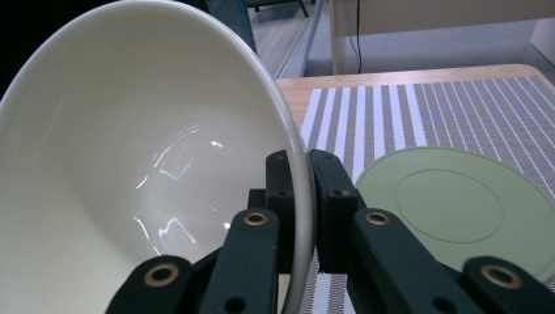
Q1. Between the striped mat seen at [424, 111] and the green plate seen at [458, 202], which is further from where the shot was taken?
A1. striped mat

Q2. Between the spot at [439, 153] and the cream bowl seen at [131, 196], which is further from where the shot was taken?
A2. spot at [439, 153]

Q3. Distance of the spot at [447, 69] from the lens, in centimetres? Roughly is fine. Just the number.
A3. 44

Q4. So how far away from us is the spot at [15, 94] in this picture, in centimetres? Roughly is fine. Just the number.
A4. 12

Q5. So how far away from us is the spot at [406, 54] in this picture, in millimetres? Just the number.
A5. 1979

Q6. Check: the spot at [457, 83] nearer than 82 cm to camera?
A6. Yes

